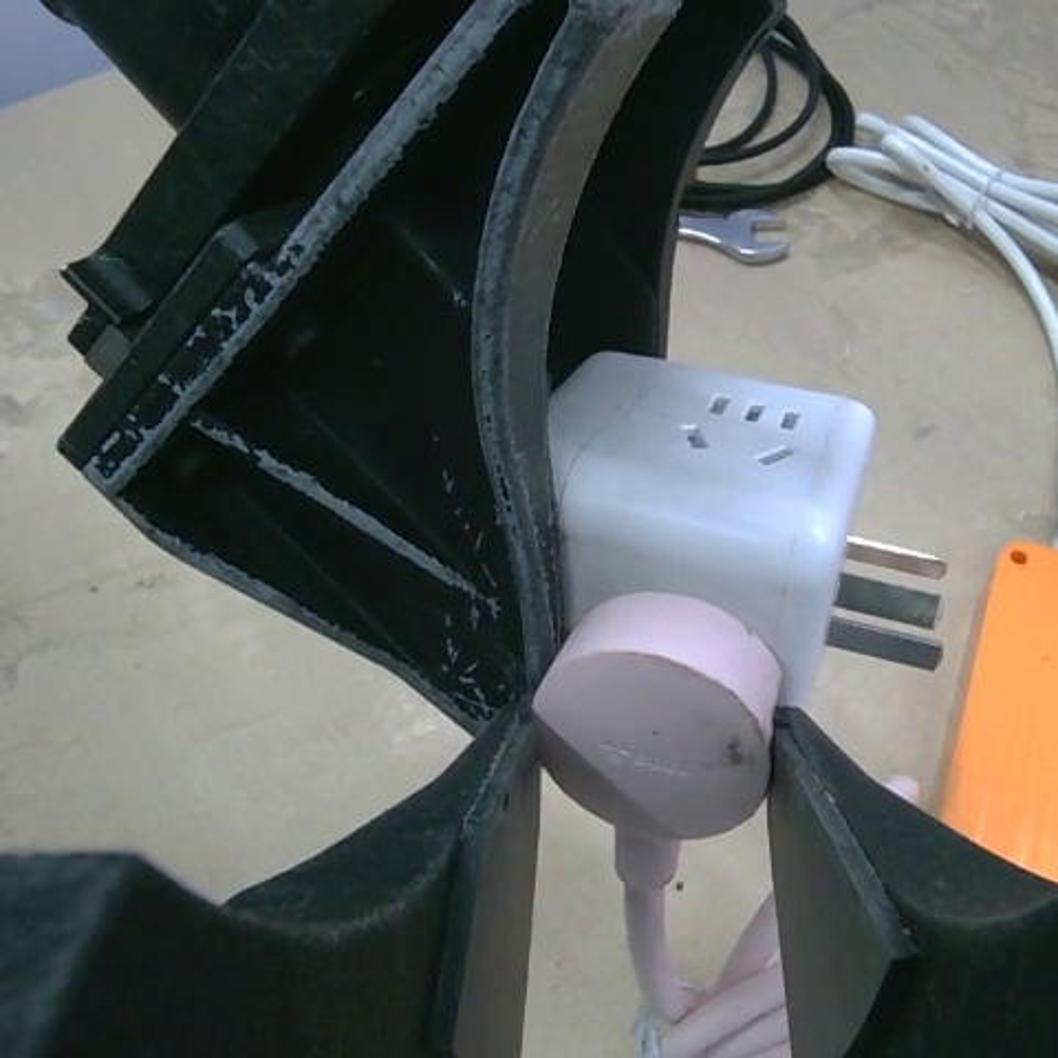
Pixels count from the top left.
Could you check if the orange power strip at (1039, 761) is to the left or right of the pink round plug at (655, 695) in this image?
right
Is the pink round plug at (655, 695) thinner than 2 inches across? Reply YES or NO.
YES.
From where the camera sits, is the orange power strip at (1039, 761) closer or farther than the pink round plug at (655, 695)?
farther
